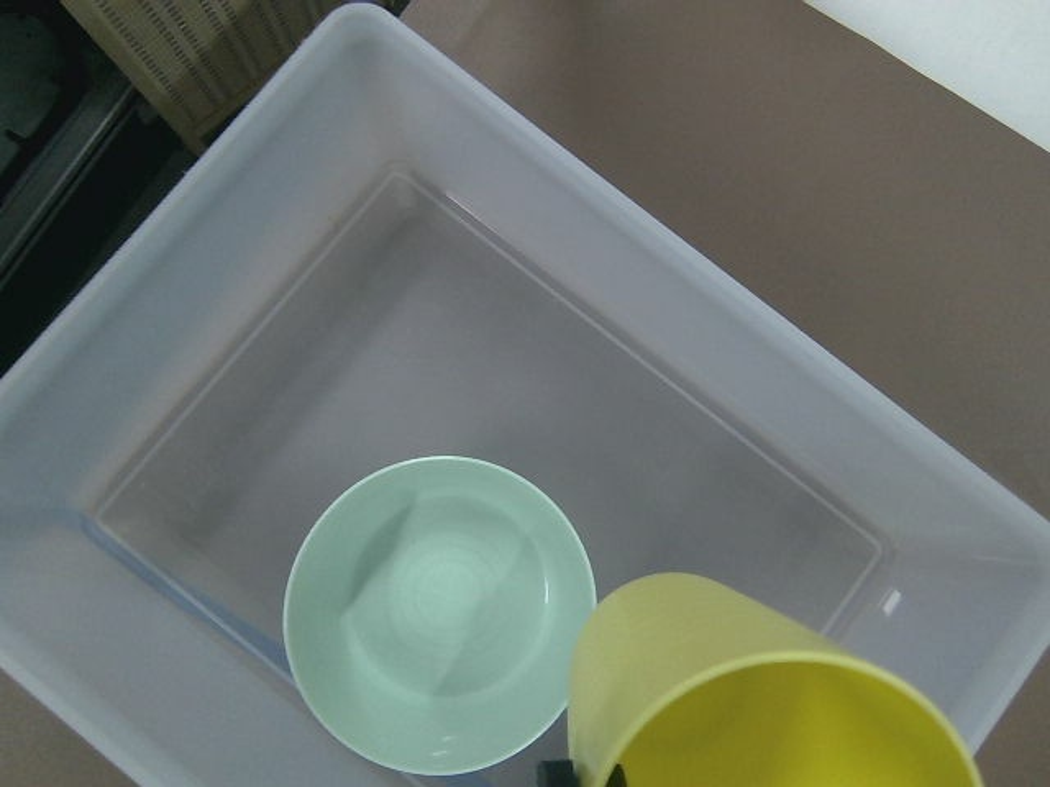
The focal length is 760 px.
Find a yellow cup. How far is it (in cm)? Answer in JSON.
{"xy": [766, 712], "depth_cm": 21.2}
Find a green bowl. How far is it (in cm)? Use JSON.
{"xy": [438, 597], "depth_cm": 33.9}
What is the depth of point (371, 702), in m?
0.321
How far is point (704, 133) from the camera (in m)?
0.371
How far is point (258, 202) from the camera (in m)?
0.294
